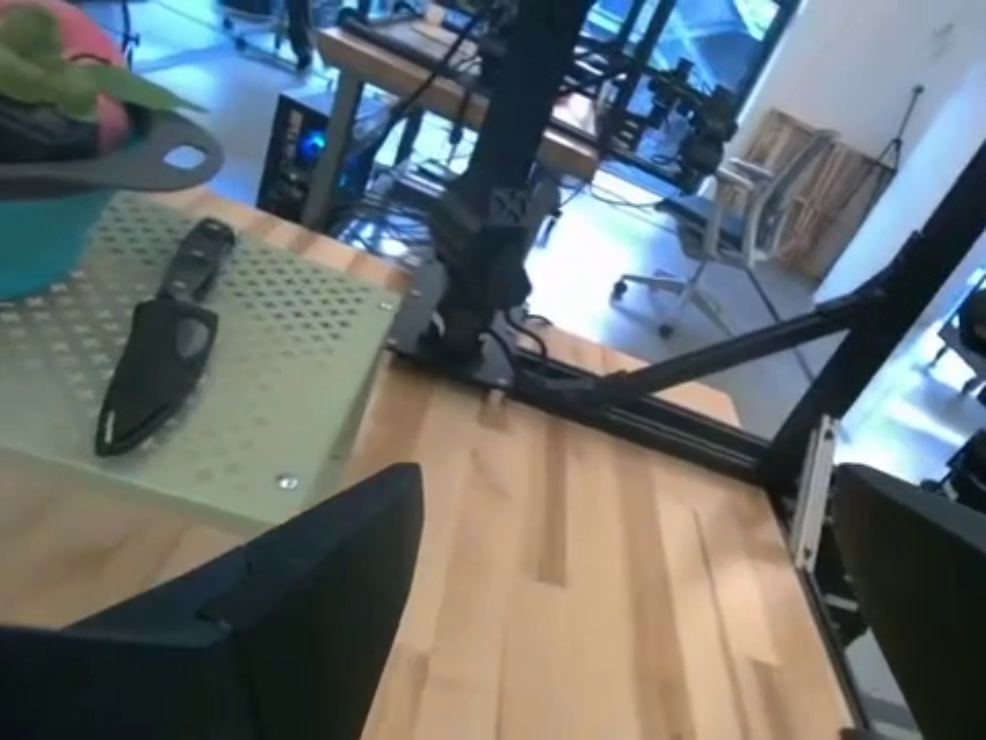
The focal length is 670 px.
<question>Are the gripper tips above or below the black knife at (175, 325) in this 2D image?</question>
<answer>below</answer>
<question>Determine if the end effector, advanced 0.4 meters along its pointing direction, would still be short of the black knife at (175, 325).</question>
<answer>nope</answer>
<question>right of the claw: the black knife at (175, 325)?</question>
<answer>nope</answer>
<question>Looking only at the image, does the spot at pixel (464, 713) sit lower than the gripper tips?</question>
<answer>yep</answer>
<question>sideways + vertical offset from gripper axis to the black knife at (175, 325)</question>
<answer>left 0.192 meters and down 0.024 meters</answer>
